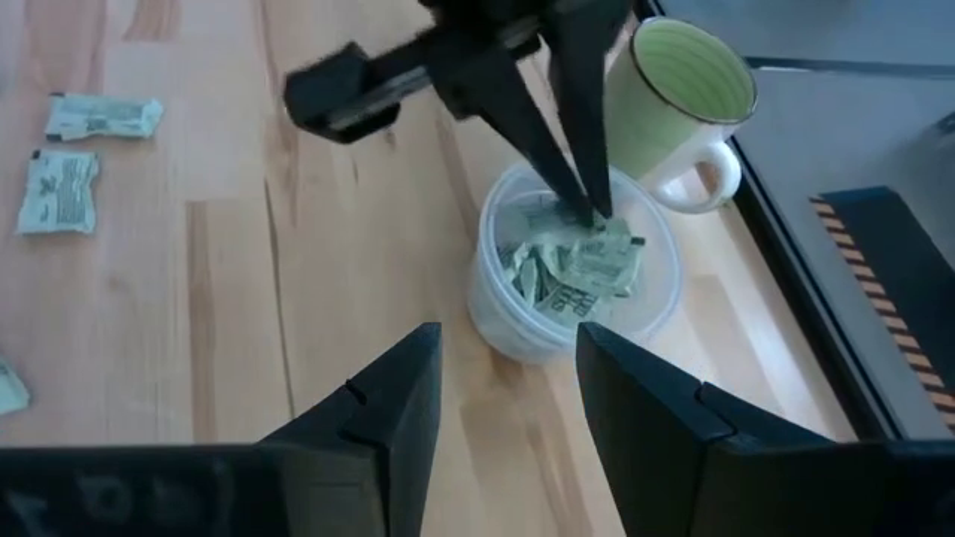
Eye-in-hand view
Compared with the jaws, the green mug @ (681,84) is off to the right.
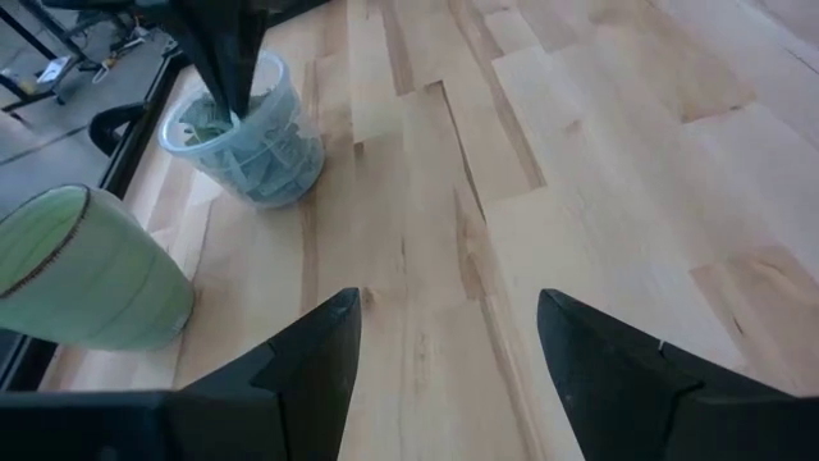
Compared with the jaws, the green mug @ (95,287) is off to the left.
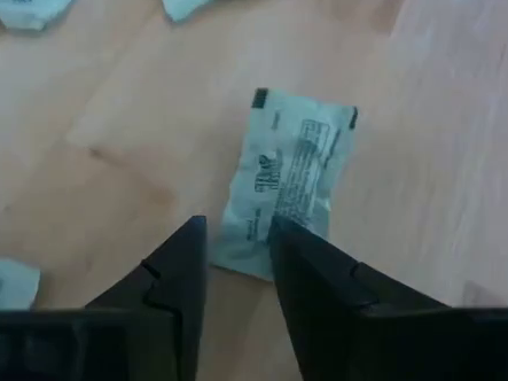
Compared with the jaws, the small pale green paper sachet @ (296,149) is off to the right.
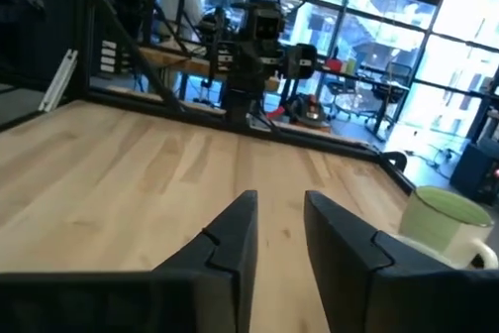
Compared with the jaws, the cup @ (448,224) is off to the right.
